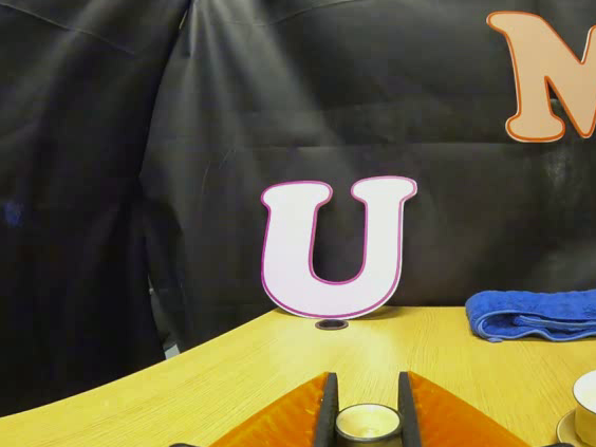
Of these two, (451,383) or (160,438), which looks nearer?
(160,438)

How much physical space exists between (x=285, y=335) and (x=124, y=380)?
27.8 centimetres

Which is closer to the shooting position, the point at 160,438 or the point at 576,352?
the point at 160,438

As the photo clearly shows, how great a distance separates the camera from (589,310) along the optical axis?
365mm

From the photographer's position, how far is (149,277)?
29.08 inches

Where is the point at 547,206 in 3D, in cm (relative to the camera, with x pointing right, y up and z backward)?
(44.5, 3.6, -48.8)

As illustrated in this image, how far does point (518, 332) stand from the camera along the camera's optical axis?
1.288 ft

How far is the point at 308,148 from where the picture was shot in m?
0.669

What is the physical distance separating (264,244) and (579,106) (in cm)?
68.5

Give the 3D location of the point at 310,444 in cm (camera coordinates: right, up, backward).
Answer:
(-0.1, -8.0, -8.8)

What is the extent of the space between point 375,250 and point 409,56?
0.441m

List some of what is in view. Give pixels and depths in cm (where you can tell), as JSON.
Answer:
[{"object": "counter", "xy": [223, 389], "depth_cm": 32.1}, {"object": "teacup lid", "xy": [368, 423]}]

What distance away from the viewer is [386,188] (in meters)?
0.616

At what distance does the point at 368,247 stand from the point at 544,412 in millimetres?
458

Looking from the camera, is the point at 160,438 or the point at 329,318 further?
the point at 329,318

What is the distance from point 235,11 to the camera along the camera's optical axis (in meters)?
0.699

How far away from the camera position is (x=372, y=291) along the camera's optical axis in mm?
604

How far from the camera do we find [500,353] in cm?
35.5
